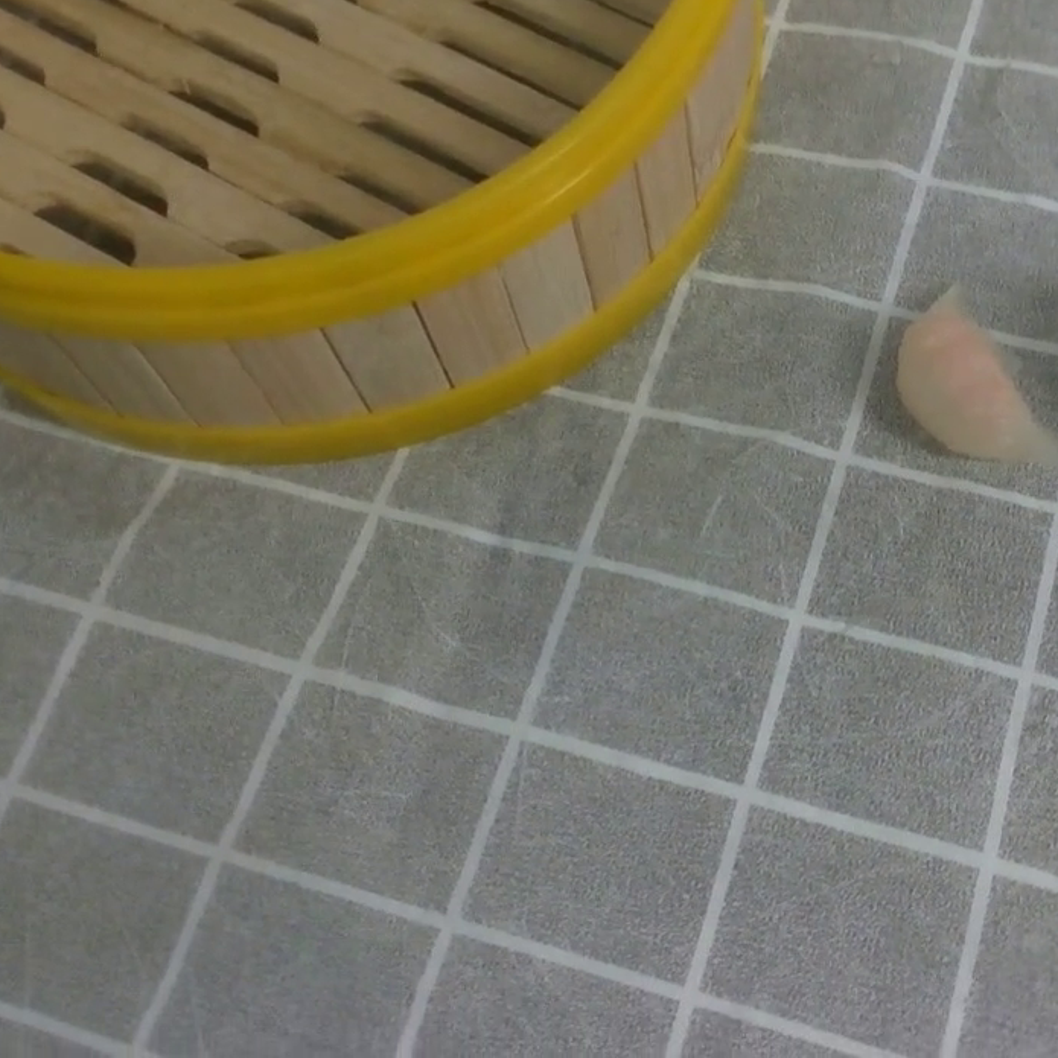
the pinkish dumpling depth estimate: 29.7 cm
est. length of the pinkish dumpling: 3.7 cm
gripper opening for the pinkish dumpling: 2.1 cm
